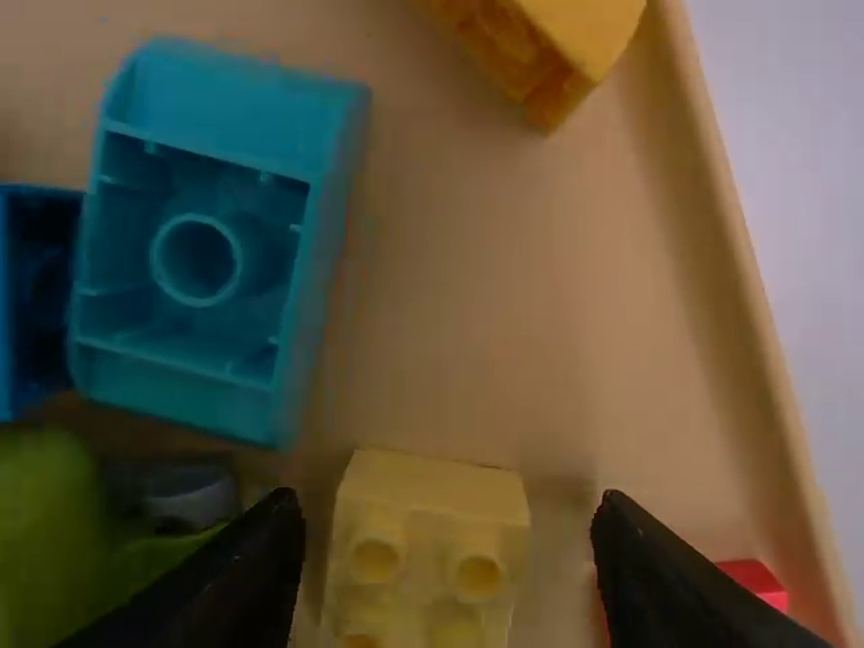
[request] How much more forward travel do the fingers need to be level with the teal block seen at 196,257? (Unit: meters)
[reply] The remaining forward travel before the fingers are even with the teal block seen at 196,257 is 0.006 meters.
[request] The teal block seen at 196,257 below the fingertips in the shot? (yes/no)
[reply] No.
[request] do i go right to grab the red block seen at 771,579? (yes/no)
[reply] yes
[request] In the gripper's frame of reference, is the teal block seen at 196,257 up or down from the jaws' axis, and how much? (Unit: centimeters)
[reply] The gripper's vertical error to the teal block seen at 196,257, expressed in its own frame, is 4.8 centimeters up.
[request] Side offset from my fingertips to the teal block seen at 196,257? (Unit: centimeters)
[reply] With respect to the gripper tips, the lateral displacement of the teal block seen at 196,257 is 3.8 centimeters to the left.
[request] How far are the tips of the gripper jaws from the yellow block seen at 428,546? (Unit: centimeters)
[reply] Right now, the yellow block seen at 428,546 is 1.1 centimeters from the gripper tips.
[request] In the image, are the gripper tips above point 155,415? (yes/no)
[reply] No.
